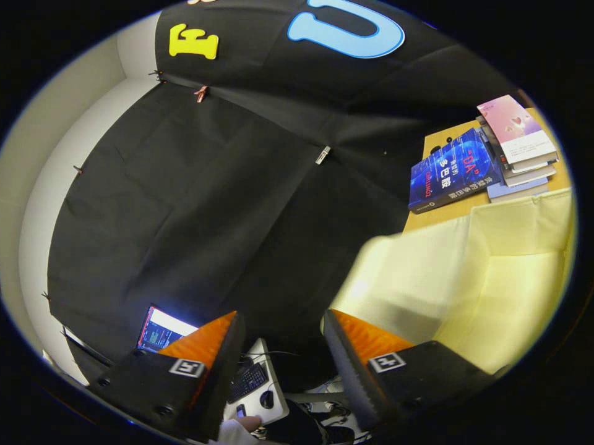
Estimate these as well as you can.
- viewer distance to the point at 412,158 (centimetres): 78.2
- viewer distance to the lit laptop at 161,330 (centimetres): 53.0
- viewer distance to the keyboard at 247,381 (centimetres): 57.2
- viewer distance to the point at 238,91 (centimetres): 81.1
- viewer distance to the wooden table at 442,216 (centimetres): 40.5
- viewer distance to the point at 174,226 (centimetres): 72.4
